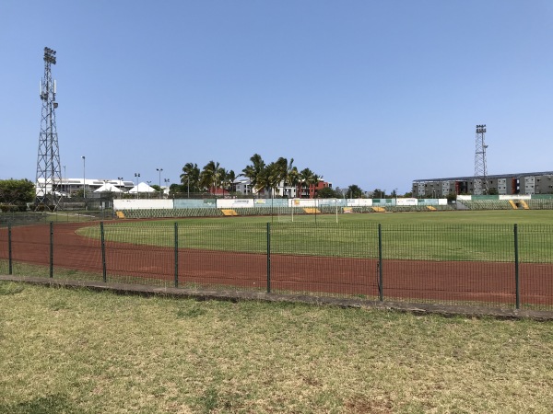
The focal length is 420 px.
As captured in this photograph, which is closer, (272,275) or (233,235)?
(272,275)

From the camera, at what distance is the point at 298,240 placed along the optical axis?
24.6m

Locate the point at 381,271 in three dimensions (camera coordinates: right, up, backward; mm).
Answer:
(2236, -1389, -9000)

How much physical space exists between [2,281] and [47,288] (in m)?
1.88

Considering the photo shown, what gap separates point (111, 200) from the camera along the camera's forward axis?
62.5 meters

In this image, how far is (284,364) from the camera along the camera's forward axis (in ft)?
18.3

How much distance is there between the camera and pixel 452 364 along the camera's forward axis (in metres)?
5.49

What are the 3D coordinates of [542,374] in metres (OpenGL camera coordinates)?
(3.22, -2.04, -5.11)

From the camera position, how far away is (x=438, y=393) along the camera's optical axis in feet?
15.3

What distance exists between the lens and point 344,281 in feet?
41.0

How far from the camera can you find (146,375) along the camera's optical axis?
5.25m

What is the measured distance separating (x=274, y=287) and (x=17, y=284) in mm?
6805

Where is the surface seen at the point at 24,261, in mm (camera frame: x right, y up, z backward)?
(-10306, -2242, -17219)

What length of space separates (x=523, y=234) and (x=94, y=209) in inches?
2458

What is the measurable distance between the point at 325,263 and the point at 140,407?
38.6ft

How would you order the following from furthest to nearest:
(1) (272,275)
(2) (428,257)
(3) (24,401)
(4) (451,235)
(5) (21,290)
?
(4) (451,235)
(2) (428,257)
(1) (272,275)
(5) (21,290)
(3) (24,401)

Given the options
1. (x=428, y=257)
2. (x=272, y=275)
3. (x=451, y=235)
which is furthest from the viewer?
(x=451, y=235)

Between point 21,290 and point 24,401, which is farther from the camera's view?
point 21,290

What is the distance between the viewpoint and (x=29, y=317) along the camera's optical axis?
26.2 feet

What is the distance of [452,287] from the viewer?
11.6 meters

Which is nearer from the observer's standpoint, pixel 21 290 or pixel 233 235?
pixel 21 290

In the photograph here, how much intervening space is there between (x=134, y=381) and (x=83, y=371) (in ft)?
2.73

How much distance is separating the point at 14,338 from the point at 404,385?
596cm
